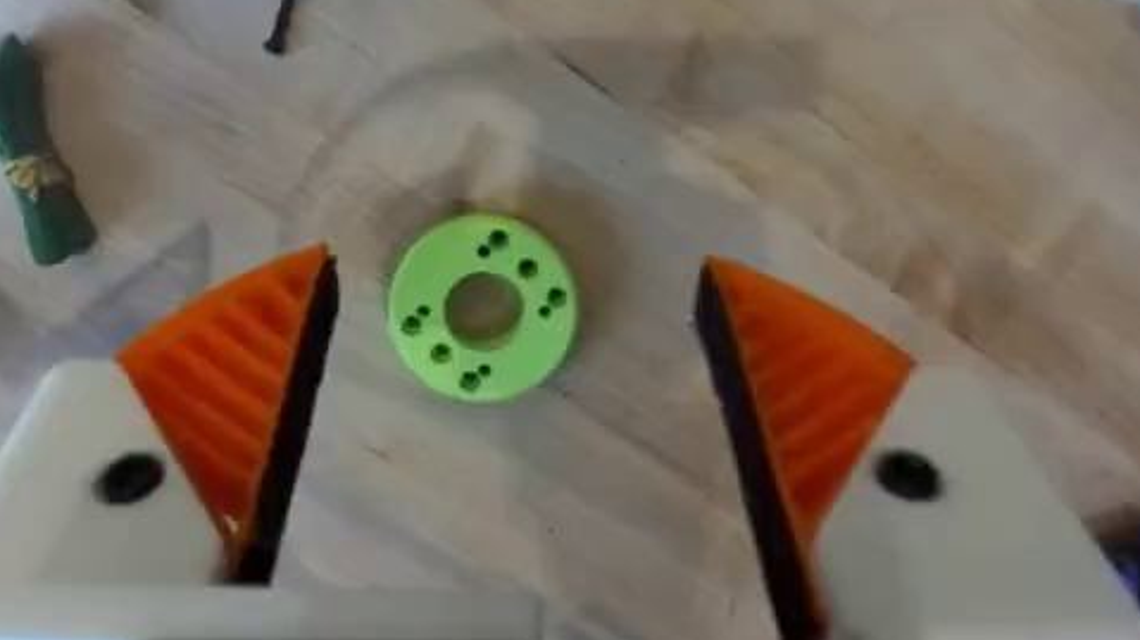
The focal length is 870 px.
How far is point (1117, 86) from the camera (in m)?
0.412
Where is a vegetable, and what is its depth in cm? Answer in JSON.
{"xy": [22, 151], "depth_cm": 38.7}
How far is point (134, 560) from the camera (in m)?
0.109
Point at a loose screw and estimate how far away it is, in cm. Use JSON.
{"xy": [282, 17], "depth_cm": 39.7}
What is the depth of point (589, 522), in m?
0.444
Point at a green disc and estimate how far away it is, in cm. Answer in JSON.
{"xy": [484, 303], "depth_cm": 41.8}
